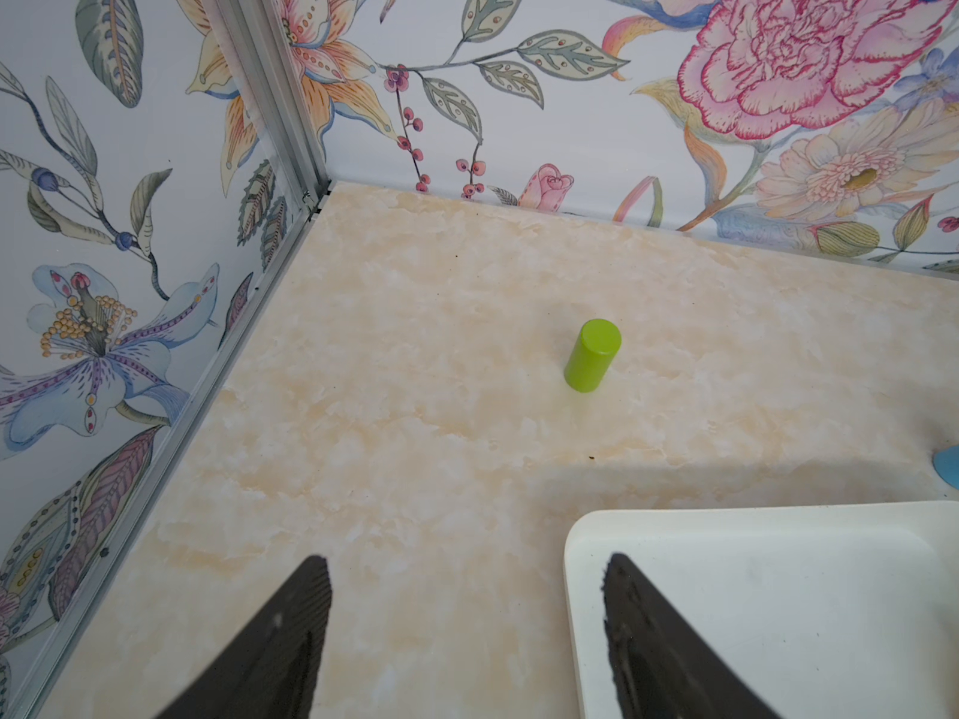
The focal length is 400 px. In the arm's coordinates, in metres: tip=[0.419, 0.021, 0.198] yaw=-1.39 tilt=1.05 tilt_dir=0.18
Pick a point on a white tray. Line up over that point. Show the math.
White tray: at (840, 600)
Going straight down, the gripper lands at: (465, 611)
Offset right in the picture ≈ 0.239 m
Offset up in the picture ≈ 0.005 m
Picture right, in the arm's axes = (cos(yaw), sin(yaw)) = (cos(-1.39), sin(-1.39)) = (0.180, -0.984)
Picture up, in the arm's axes = (-sin(yaw), cos(yaw)) = (0.984, 0.180)
Move = offset right × picture right + offset up × picture up = 0.239 × (0.180, -0.984) + 0.005 × (0.984, 0.180) = (0.048, -0.234) m
New position = tip + move = (0.419, 0.021) + (0.048, -0.234) = (0.467, -0.213) m
Distance to move = √(0.048² + (-0.234)²) = 0.239 m
Lined up before the move (within 0.02 m)? 0.239 ≥ 0.02, so no
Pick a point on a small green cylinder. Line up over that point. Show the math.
Small green cylinder: at (600, 338)
Going straight down, the gripper lands at: (465, 611)
Offset right in the picture ≈ 0.094 m
Offset up in the picture ≈ 0.154 m
Picture right, in the arm's axes = (cos(yaw), sin(yaw)) = (cos(-1.39), sin(-1.39)) = (0.180, -0.984)
Picture up, in the arm's axes = (-sin(yaw), cos(yaw)) = (0.984, 0.180)
Move = offset right × picture right + offset up × picture up = 0.094 × (0.180, -0.984) + 0.154 × (0.984, 0.180) = (0.168, -0.065) m
New position = tip + move = (0.419, 0.021) + (0.168, -0.065) = (0.587, -0.044) m
Distance to move = √(0.168² + (-0.065)²) = 0.180 m
Lined up before the move (within 0.02 m)? 0.180 ≥ 0.02, so no
